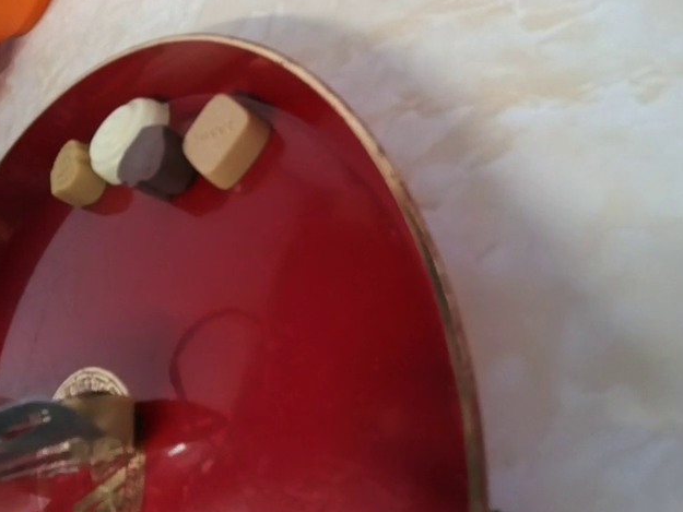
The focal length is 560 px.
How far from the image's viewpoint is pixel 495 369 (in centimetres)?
11.7

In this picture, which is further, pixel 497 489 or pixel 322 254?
pixel 322 254

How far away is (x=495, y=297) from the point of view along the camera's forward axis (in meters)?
0.12

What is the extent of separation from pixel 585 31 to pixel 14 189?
25.3cm

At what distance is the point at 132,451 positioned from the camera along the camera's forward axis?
0.17 metres

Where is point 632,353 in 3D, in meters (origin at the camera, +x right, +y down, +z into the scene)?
(0.058, 0.019, 0.102)

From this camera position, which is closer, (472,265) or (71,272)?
(472,265)

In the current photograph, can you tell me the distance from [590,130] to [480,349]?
5.6 centimetres

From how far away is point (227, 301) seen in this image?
0.565ft

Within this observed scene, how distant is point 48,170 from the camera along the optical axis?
248 millimetres

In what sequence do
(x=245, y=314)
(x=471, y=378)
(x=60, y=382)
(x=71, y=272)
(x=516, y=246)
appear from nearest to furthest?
(x=471, y=378) → (x=516, y=246) → (x=245, y=314) → (x=60, y=382) → (x=71, y=272)

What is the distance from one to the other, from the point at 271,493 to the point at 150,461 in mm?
51

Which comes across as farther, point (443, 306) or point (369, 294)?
point (369, 294)

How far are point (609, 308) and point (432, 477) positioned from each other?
53 millimetres

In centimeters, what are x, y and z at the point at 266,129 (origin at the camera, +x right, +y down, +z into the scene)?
(-2.4, -4.0, 17.1)

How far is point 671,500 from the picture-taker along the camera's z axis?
9.1 centimetres

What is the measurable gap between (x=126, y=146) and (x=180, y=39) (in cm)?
4.6

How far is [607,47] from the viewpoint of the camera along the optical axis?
12.2 cm

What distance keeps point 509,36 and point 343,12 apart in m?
0.06

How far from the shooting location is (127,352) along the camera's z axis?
0.642 ft

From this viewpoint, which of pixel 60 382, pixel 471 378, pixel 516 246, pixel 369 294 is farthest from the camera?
pixel 60 382

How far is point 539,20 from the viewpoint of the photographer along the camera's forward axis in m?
0.13

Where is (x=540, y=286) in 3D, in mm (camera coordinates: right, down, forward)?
(43, 7, 117)
